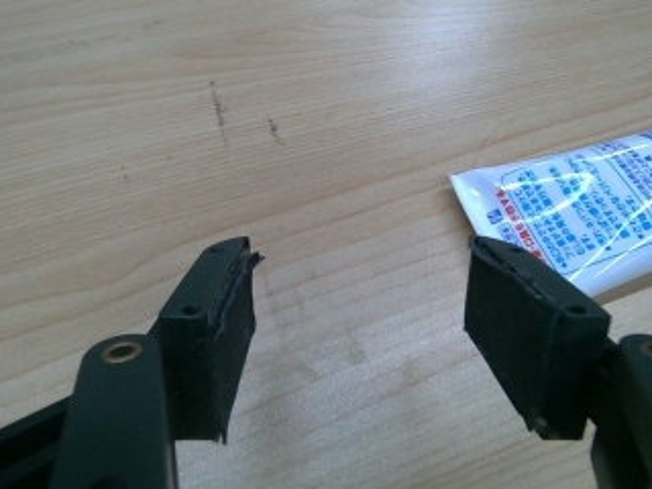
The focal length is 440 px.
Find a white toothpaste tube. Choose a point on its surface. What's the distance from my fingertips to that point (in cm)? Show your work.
Where the fingertips would meet: at (351, 274), depth ≈ 11.4 cm
White toothpaste tube: at (614, 206), depth ≈ 14.2 cm
Forward = object depth - fingertip depth = 14.2 - 11.4 = 2.8 cm
Right of the fingertips ≈ 8.8 cm
Down from the fingertips ≈ -2.0 cm
Total distance = √(forward² + right² + down²) = √(2.8² + 8.8² + (-2.0)²) = 9.4 cm
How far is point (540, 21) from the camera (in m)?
0.22
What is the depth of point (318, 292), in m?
0.15
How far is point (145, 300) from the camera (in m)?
0.15
